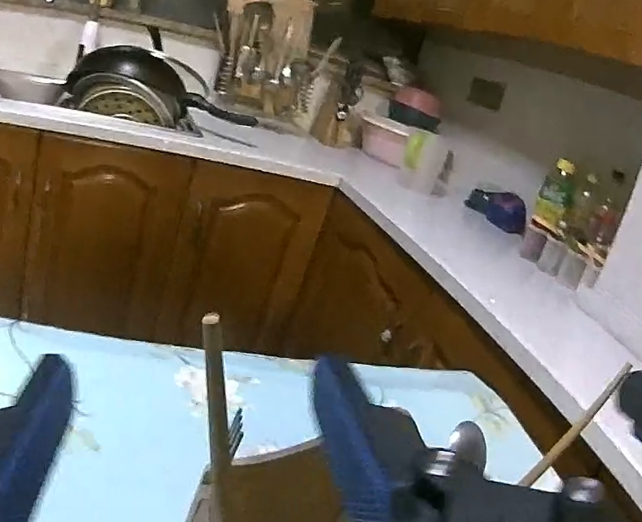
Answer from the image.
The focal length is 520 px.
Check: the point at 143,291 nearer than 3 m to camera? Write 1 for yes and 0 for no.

1

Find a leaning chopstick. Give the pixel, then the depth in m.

580,427, 0.22 m

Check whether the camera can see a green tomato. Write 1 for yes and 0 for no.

0

